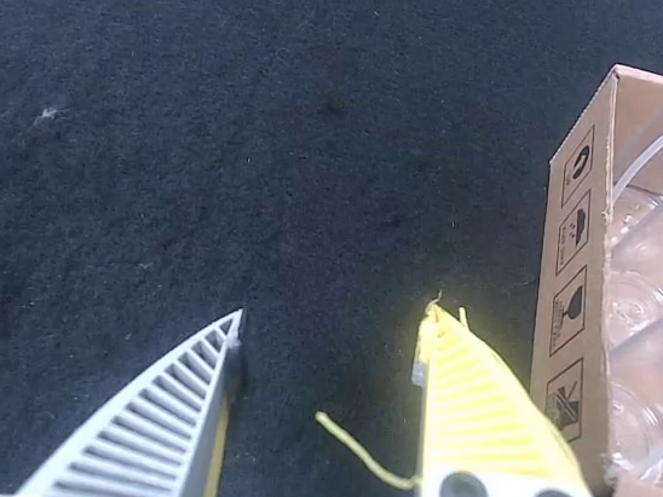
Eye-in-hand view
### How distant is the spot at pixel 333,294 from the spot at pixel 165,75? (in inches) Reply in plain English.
The spot at pixel 165,75 and the spot at pixel 333,294 are 5.1 in apart.

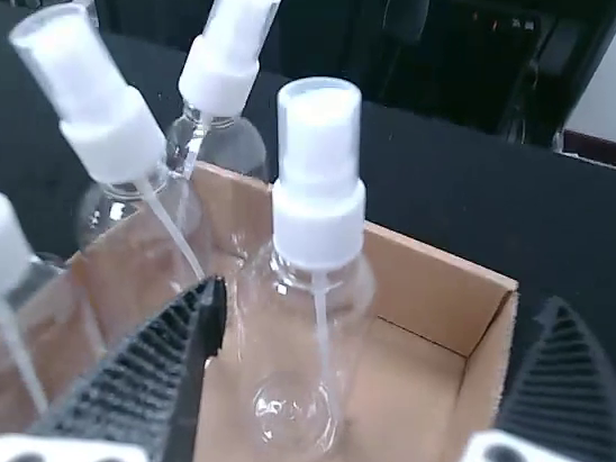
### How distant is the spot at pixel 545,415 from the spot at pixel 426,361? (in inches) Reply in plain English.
The spot at pixel 426,361 and the spot at pixel 545,415 are 5.8 in apart.

